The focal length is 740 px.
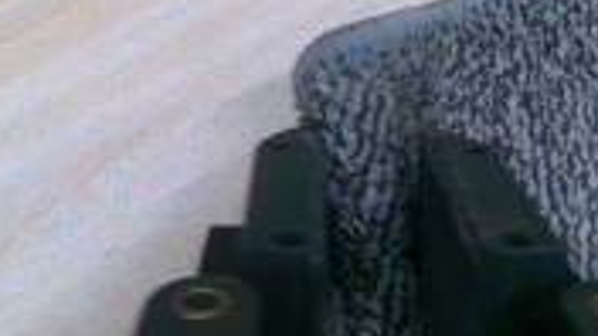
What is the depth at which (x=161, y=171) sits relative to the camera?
0.12 metres

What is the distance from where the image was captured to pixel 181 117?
12.3 centimetres

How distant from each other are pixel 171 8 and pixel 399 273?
0.216 feet

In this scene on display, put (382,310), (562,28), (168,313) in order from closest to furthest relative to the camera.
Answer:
(168,313), (382,310), (562,28)

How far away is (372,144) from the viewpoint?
9.9cm

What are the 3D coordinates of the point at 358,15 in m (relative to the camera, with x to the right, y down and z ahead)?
(0.011, -0.027, 0.132)

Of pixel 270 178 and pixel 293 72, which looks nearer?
pixel 270 178

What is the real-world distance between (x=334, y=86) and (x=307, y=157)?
0.60 inches

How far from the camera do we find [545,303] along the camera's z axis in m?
0.07

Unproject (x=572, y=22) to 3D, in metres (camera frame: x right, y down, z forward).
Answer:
(0.042, -0.023, 0.113)

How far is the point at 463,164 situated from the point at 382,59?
2.5cm

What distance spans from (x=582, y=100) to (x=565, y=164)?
0.038 ft

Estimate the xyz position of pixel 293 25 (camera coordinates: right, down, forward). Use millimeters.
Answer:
(-1, -25, 130)

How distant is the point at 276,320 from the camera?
75 millimetres

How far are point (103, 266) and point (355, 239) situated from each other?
42mm

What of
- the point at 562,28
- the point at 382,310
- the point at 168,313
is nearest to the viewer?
the point at 168,313

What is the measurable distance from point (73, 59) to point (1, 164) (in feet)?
0.07

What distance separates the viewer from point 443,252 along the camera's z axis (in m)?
0.08

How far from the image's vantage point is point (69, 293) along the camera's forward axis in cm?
11.2

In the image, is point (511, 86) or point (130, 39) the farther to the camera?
point (130, 39)

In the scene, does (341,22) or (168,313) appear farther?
(341,22)

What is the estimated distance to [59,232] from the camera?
11.5cm

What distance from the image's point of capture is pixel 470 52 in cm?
11.0
